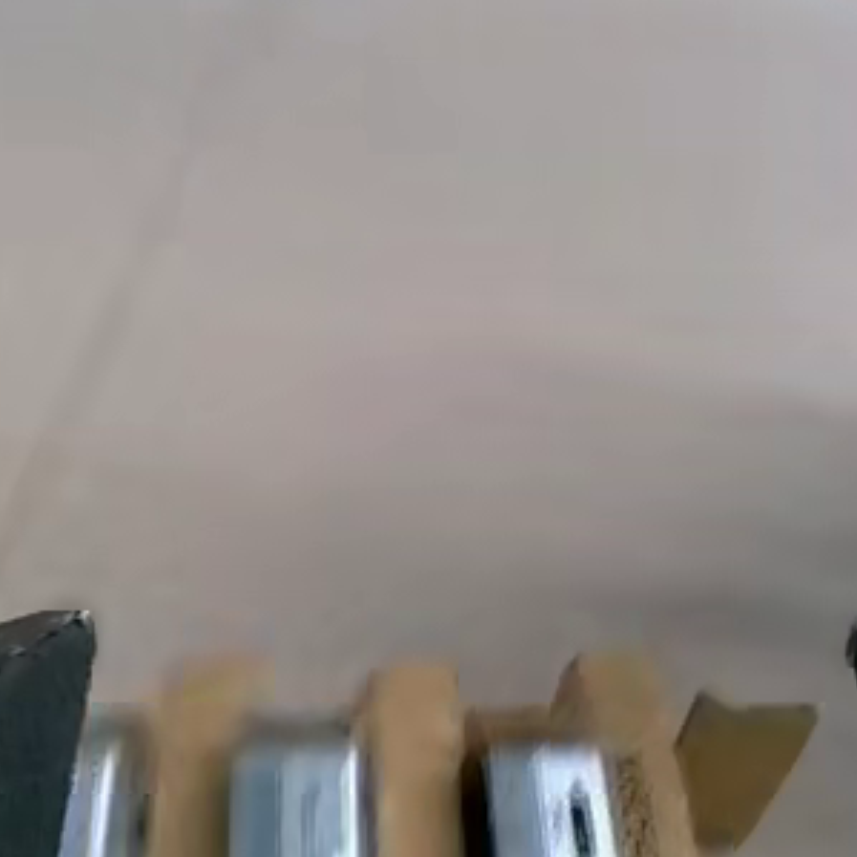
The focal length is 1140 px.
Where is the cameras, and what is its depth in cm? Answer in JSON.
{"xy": [296, 852], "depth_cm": 20.0}
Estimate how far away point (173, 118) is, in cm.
42.9
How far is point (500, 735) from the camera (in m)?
0.228
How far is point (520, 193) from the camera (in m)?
0.398
